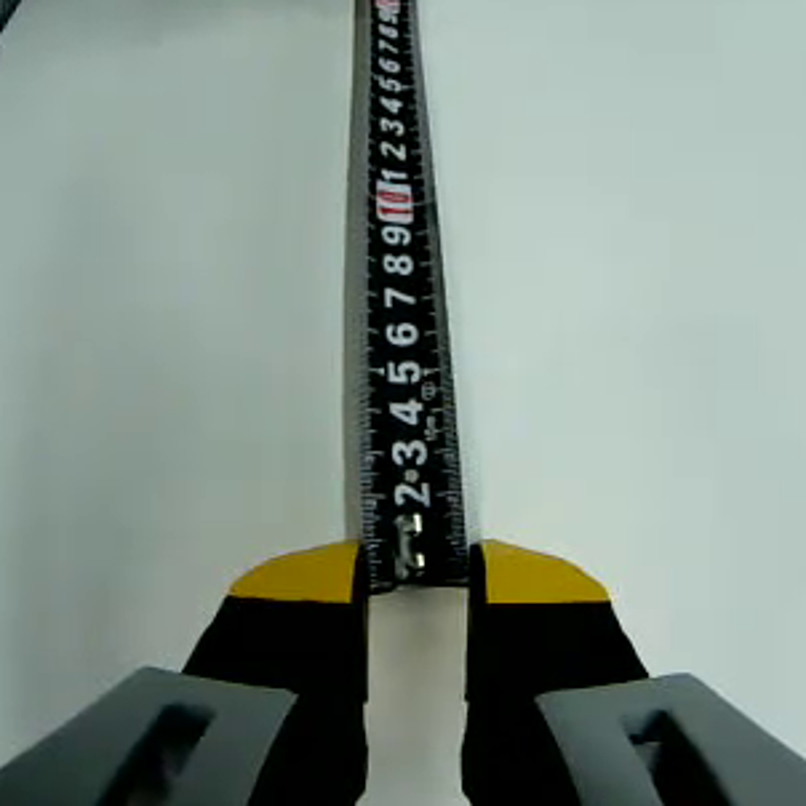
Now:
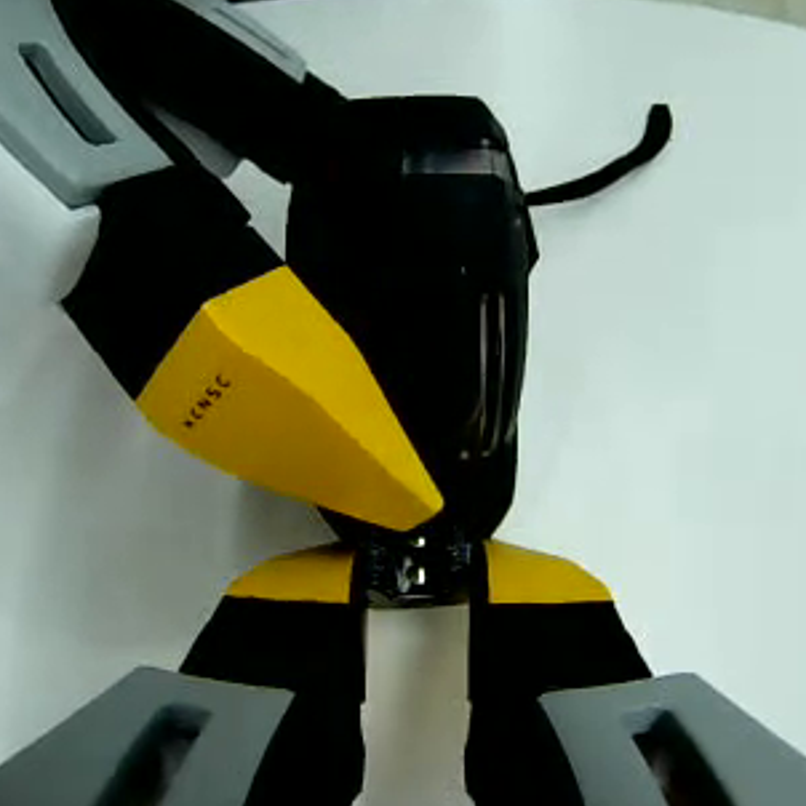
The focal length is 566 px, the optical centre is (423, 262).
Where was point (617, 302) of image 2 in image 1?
out of view
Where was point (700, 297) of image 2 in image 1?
out of view
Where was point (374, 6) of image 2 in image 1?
out of view
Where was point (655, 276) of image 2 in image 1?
out of view
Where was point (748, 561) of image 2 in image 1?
out of view
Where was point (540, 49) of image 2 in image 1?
out of view
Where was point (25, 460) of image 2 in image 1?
out of view
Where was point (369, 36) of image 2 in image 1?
out of view
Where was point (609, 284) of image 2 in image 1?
out of view
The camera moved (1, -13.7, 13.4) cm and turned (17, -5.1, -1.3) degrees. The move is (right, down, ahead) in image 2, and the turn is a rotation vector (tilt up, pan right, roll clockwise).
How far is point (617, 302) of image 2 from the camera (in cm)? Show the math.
Same point in image 1: out of view, so can't triangulate
Estimated depth: about 19.3 cm
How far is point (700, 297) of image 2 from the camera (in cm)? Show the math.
Same point in image 1: out of view, so can't triangulate
Estimated depth: about 19.2 cm
